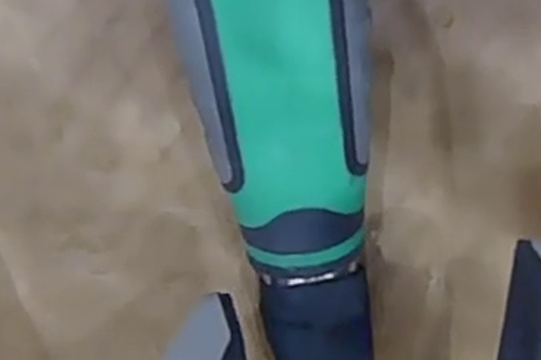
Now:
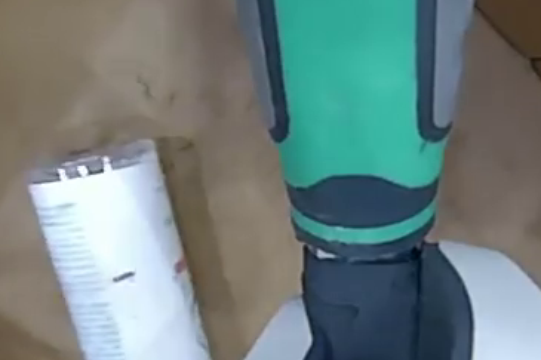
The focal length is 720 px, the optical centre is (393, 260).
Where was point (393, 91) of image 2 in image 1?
moved
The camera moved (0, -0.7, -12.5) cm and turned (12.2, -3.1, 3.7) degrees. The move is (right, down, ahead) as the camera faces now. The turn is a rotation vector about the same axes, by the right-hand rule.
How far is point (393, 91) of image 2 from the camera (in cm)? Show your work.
Match in image 1: it moved, so can't triangulate
Depth by eye ≈ 7.8 cm
